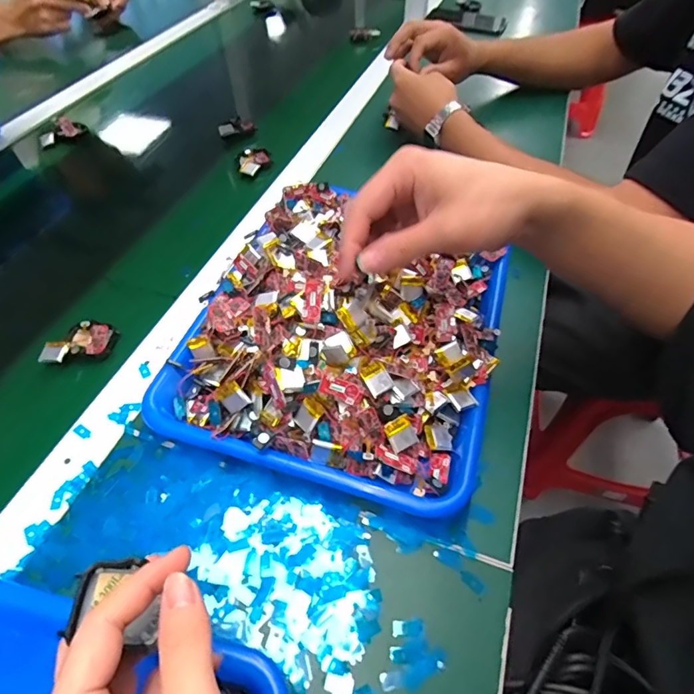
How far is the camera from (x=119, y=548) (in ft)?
1.010

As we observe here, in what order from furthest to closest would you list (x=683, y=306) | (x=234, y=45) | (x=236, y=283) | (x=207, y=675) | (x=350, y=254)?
(x=234, y=45) → (x=236, y=283) → (x=683, y=306) → (x=350, y=254) → (x=207, y=675)

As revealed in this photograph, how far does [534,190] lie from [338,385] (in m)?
0.174

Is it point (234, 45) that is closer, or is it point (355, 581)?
point (355, 581)

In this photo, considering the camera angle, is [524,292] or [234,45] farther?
[234,45]

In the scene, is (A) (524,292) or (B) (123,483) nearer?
(B) (123,483)

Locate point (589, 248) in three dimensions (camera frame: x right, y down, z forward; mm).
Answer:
(168, -68, 319)

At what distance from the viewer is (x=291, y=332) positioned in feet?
1.218

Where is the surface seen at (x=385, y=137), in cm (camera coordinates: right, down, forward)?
(5.5, -30.3, 66.9)

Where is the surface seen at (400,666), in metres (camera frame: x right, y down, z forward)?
(0.031, 0.187, 0.271)

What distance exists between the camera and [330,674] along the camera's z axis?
268 millimetres

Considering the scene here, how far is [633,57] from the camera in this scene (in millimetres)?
681

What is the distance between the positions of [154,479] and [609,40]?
2.813ft

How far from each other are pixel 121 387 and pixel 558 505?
944 mm

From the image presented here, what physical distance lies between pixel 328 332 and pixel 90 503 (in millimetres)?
210

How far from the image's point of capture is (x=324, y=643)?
0.277 metres

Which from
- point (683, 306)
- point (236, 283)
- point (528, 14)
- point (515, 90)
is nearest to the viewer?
point (683, 306)

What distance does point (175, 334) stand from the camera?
1.382 feet

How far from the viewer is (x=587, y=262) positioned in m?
0.327

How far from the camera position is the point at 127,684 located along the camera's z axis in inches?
8.42

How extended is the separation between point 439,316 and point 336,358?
0.302ft

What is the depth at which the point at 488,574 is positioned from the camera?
0.995 feet

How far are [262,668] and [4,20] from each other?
105.9cm
